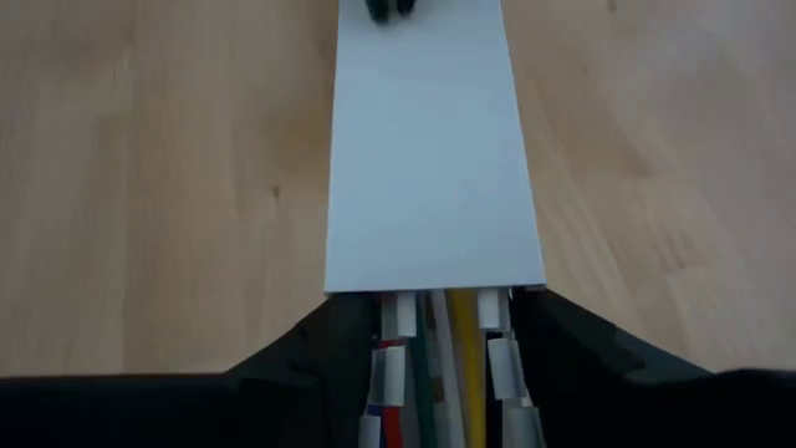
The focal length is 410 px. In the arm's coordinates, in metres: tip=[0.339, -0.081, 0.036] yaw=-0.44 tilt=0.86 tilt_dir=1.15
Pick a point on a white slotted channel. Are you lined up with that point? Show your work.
White slotted channel: pixel (428, 148)
Where the gripper would land if lowered vertically: (441, 295)
Error right in the image ≈ -0.003 m
Error up in the image ≈ 0.033 m
Image right, in the arm's axes = (cos(yaw), sin(yaw)) = (cos(-0.44), sin(-0.44)) = (0.905, -0.426)
Image up, in the arm's axes = (-sin(yaw), cos(yaw)) = (0.426, 0.905)
Move = error right × image right + error up × image up = -0.003 × (0.905, -0.426) + 0.033 × (0.426, 0.905) = (0.011, 0.031) m
Goal = tip + move = (0.339, -0.081) + (0.011, 0.031) = (0.350, -0.050) m
Distance to move = √(0.011² + 0.031²) = 0.033 m
Lined up (within 0.02 m)? 0.033 ≥ 0.02, so no
